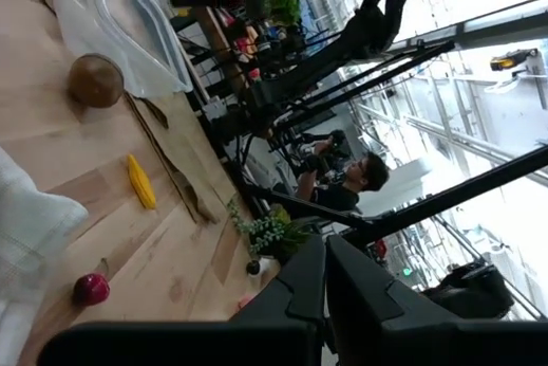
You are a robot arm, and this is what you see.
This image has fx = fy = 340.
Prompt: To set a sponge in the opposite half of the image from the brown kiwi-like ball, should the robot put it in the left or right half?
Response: right

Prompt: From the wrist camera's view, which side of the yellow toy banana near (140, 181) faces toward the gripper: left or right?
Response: right

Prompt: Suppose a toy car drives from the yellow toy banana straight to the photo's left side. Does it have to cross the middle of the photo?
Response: no

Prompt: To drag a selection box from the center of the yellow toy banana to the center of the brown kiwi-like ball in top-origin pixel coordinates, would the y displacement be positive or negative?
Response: negative

